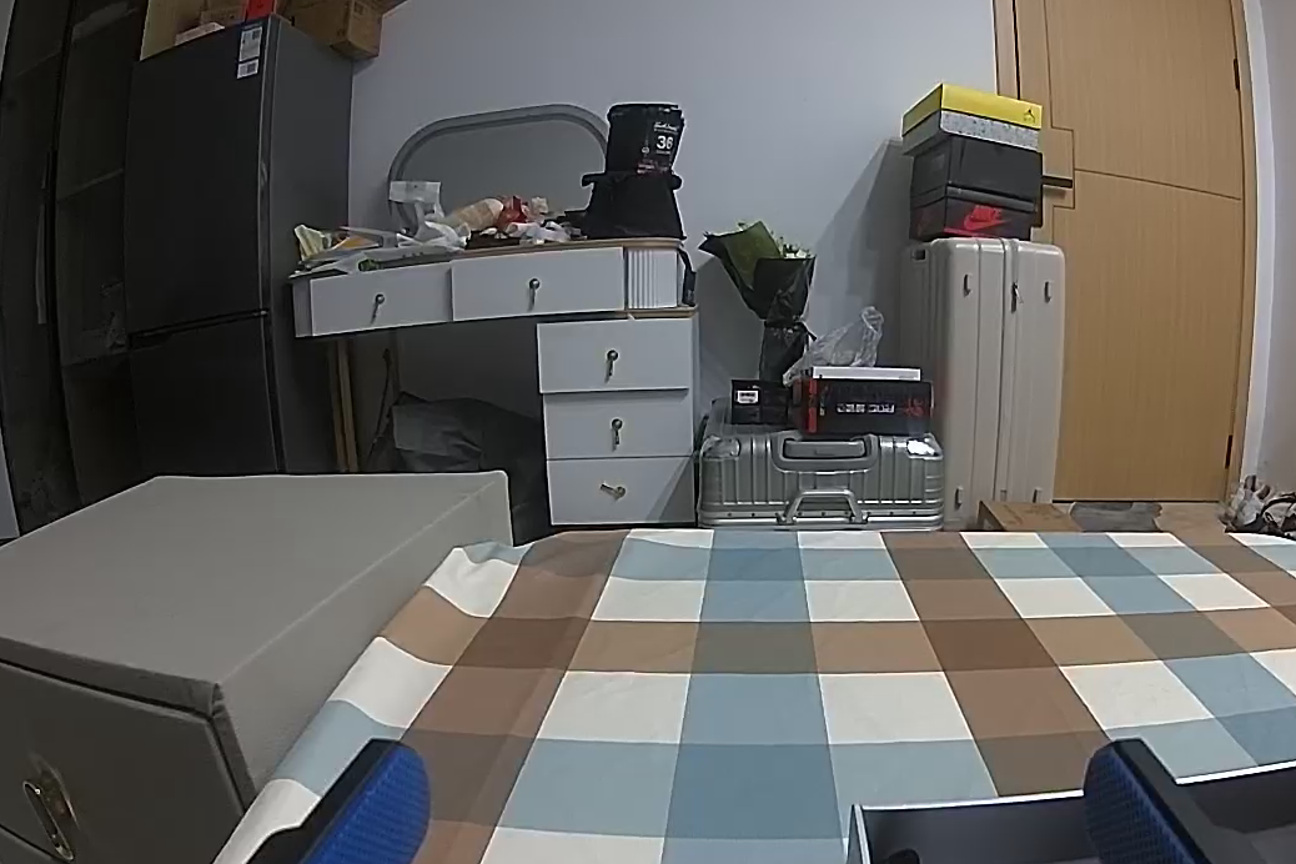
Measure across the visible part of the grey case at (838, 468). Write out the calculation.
True span ≈ 46.2 cm
Opposite edges: (698, 467), (942, 470)
Span in the image = √((942 - 698)² + (470 - 467)²) = 244 px
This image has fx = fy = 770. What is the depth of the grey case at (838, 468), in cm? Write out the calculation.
Depth = focal length · true span / span in the image = 770 · 46.2 / 244 = 145.8 cm
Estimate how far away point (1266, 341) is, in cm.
203.7
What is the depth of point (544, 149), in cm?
181.0
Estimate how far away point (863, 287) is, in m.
2.011
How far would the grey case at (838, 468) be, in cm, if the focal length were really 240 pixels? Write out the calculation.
Depth = focal length · true span / span in the image = 240 · 46.2 / 244 = 45.4 cm
